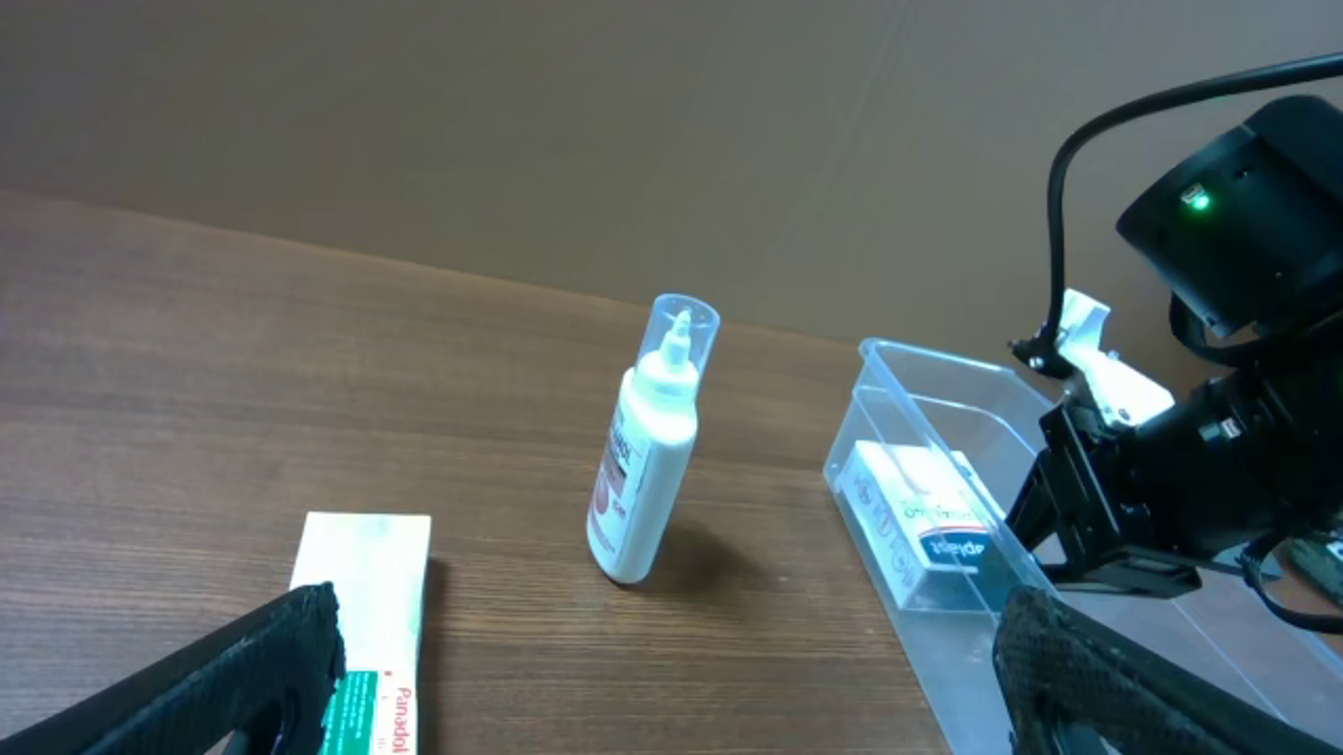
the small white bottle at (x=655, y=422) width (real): 3.7 centimetres
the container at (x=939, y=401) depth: 46.1 centimetres
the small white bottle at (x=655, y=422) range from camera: 28.8 centimetres
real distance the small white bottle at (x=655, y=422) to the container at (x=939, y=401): 25.5 centimetres
